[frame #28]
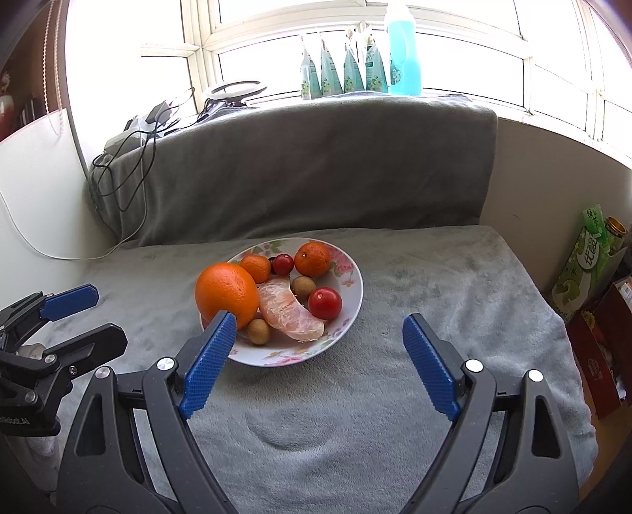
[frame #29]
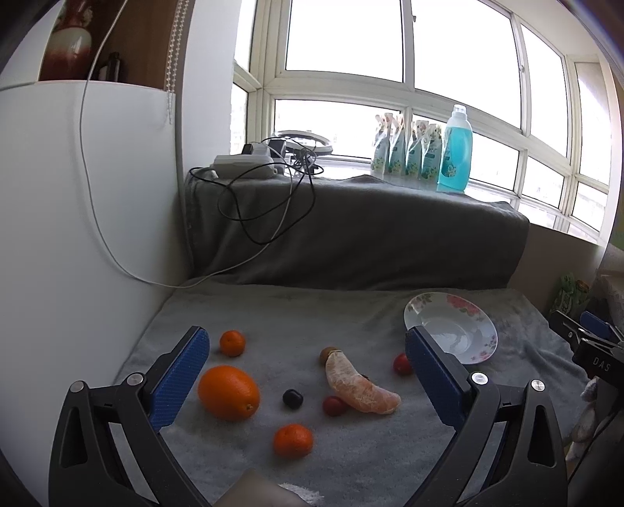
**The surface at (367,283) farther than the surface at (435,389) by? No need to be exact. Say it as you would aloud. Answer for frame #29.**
forty-two centimetres

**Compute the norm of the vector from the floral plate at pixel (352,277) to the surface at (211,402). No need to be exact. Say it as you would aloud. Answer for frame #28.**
nineteen centimetres

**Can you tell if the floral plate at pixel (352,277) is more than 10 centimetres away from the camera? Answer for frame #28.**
yes

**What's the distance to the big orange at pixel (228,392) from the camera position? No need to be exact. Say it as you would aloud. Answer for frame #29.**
twenty centimetres

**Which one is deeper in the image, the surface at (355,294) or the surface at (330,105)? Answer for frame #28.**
the surface at (330,105)

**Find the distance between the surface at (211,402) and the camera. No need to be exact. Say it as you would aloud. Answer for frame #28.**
eighteen centimetres

